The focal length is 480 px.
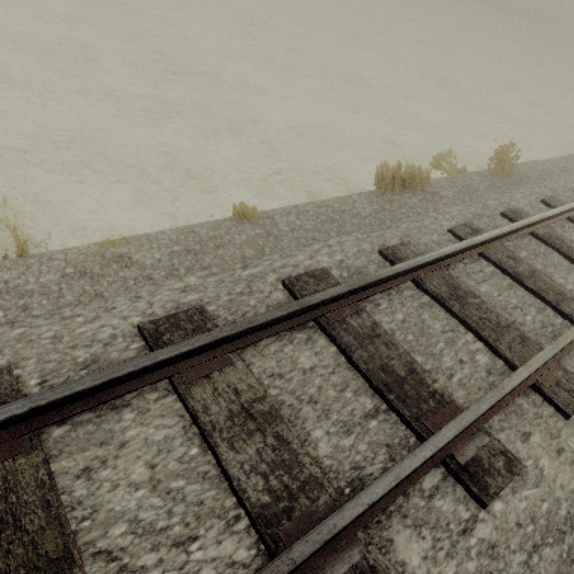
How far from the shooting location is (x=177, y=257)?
4.98m

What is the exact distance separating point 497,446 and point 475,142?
11.9 metres

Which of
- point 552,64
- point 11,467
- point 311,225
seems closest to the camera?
point 11,467

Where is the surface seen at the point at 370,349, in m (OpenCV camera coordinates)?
(0.75, 0.53, 4.33)

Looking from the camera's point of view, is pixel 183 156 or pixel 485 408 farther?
pixel 183 156

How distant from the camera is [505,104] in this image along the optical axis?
18186 mm

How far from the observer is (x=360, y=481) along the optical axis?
348 centimetres

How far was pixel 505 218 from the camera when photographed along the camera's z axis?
23.3ft

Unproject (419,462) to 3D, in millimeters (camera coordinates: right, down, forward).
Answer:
(906, 1158, 3393)

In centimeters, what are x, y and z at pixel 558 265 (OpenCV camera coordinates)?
(376, -31, 639)

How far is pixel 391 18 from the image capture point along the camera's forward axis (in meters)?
27.8

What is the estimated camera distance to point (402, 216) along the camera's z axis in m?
6.70

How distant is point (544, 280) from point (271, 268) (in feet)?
11.6

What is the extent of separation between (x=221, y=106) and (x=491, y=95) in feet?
43.9

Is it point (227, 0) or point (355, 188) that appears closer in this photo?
point (355, 188)

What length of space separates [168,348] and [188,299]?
80 cm

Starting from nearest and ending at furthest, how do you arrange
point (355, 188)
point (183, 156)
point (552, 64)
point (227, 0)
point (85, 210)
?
point (85, 210)
point (183, 156)
point (355, 188)
point (227, 0)
point (552, 64)

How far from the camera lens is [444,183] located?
26.3ft

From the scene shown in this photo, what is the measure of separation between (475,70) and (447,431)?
23.7 m

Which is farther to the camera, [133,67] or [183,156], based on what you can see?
[133,67]

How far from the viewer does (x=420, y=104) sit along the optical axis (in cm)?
1520

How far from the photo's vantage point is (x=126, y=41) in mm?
12855

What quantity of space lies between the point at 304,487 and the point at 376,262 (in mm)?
2808
